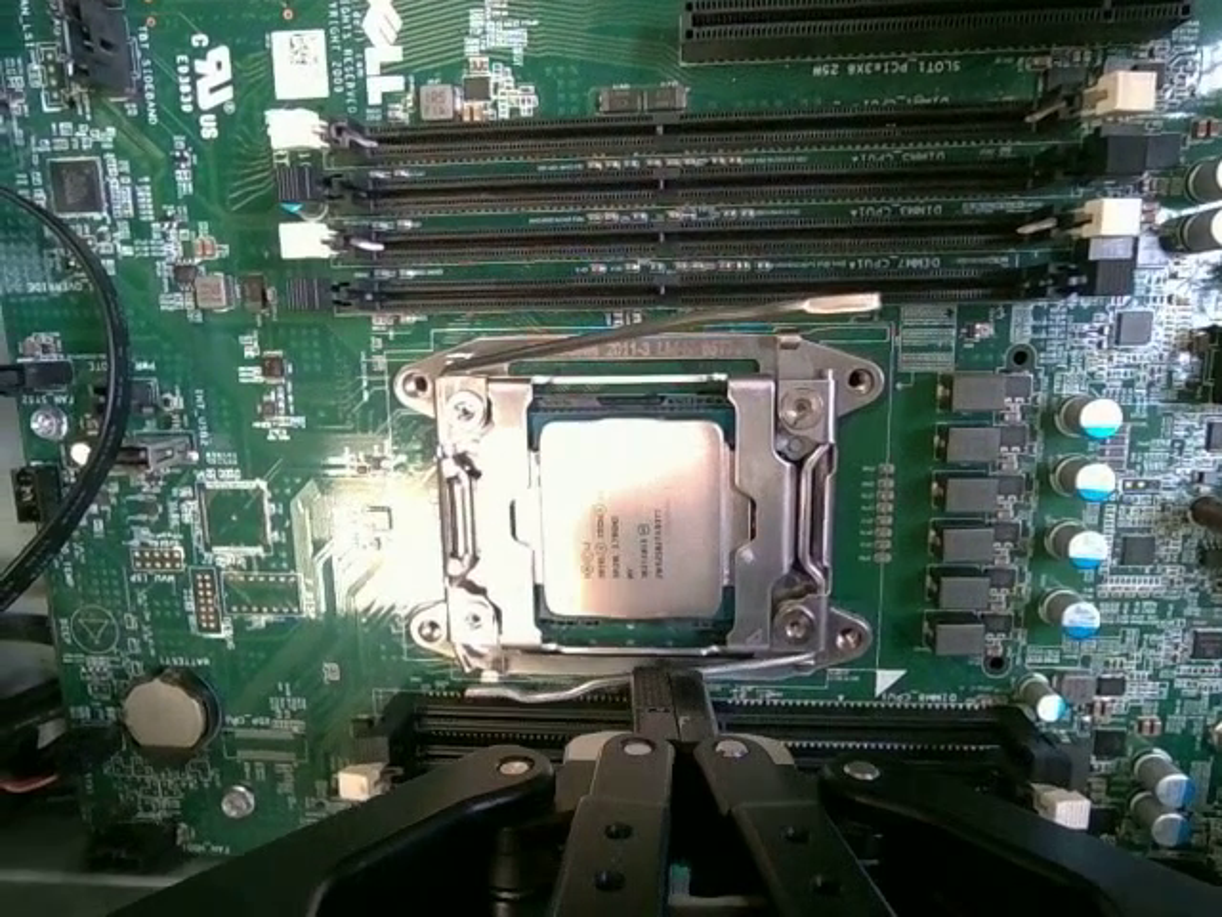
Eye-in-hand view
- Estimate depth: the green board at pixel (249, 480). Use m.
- 0.171m, roughly.
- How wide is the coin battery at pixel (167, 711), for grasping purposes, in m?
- About 0.023m.
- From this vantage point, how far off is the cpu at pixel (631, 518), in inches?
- Looks like 6.2in.
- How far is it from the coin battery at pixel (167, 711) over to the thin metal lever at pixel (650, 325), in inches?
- roughly 5.7in
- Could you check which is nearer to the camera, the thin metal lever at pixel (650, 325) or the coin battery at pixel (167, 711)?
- The thin metal lever.
